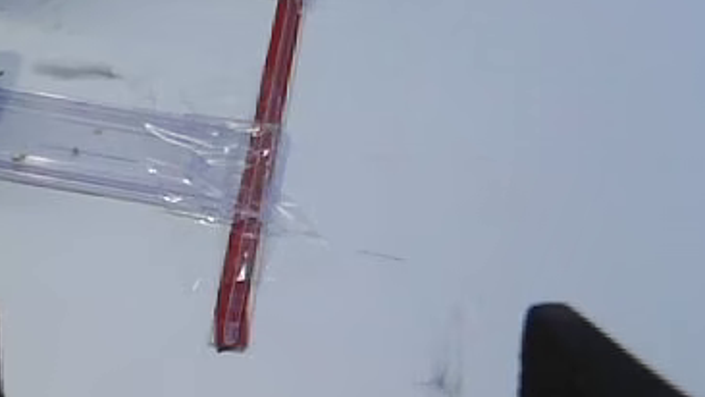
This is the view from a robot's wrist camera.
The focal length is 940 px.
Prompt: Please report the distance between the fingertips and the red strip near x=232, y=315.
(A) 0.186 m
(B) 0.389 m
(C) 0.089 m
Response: A

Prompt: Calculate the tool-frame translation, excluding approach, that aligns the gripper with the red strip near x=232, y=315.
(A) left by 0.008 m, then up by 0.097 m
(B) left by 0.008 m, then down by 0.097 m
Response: B

